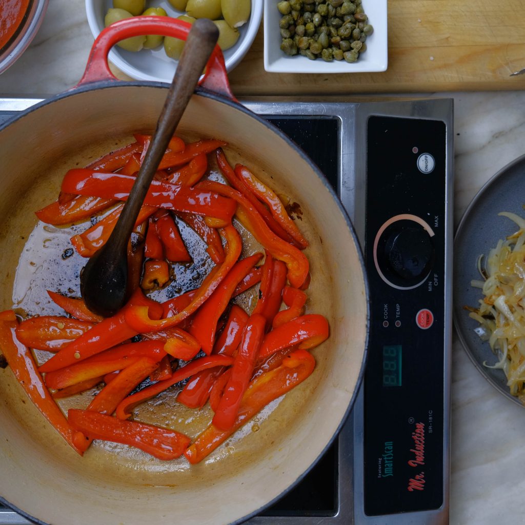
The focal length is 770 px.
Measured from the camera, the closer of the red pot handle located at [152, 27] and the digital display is the red pot handle.
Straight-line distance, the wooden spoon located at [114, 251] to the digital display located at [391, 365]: 23.3 centimeters.
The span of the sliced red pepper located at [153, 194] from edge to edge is 1.8 centimeters.
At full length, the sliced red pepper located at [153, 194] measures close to 13.3 centimeters.
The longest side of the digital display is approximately 3.3 centimeters.
